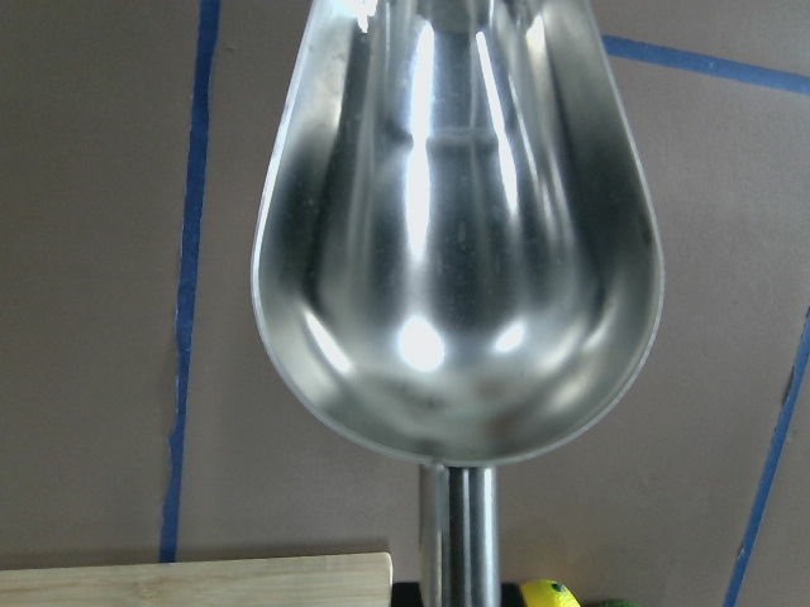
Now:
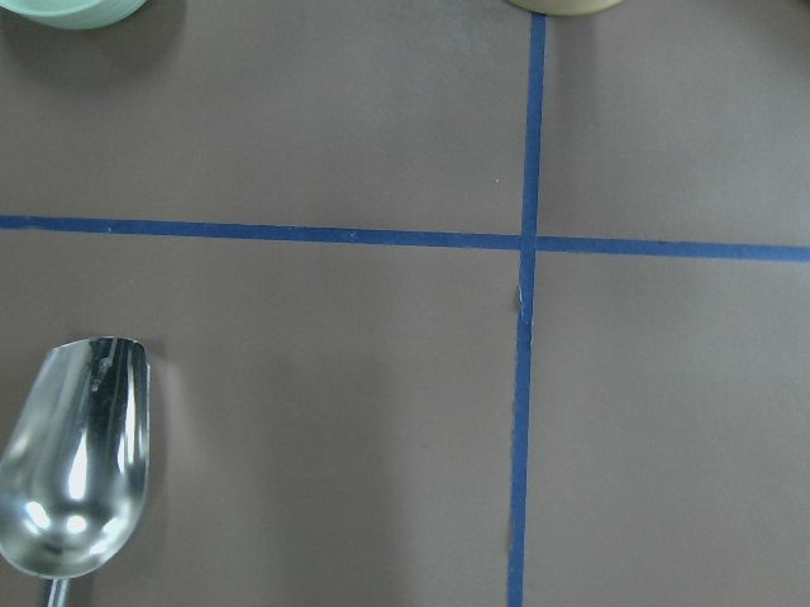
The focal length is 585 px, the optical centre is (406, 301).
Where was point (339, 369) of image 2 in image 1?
[669, 219]
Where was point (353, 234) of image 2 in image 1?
[712, 64]
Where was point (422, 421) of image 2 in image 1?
[736, 278]
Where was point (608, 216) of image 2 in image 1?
out of view
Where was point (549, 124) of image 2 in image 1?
out of view
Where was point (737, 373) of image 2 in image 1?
out of view
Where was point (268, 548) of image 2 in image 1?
hidden
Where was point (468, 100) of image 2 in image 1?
out of view
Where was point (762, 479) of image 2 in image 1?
out of view
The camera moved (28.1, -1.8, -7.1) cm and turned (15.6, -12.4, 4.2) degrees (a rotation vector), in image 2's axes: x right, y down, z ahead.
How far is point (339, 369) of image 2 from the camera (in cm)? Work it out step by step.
Same point in image 1: (669, 219)
Lens distortion: small
With the camera's turn undone = (669, 219) rotated by (-15.6, 12.4, -4.2) degrees = (837, 353)
Shift in x = 837 - 339 = 498 px
Pixels from centre = 837 - 406 = 431 px
Depth = (focal length × move right - pixels from centre × move ahead) / shift = (585 × 28.1 - 431 × (-7.1)) / 498 = (16438.5 - (-3060.1)) / 498 = 19498.6 / 498 = 39.2 cm
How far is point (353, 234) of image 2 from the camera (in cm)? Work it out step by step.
Same point in image 1: (712, 64)
Lens distortion: small
With the camera's turn undone = (712, 64) rotated by (-15.6, 12.4, -4.2) degrees = (848, 188)
Shift in x = 848 - 353 = 495 px
Pixels from centre = 848 - 406 = 442 px
Depth = (focal length × move right - pixels from centre × move ahead) / shift = (585 × 28.1 - 442 × (-7.1)) / 495 = (16438.5 - (-3138.2)) / 495 = 19576.7 / 495 = 39.5 cm
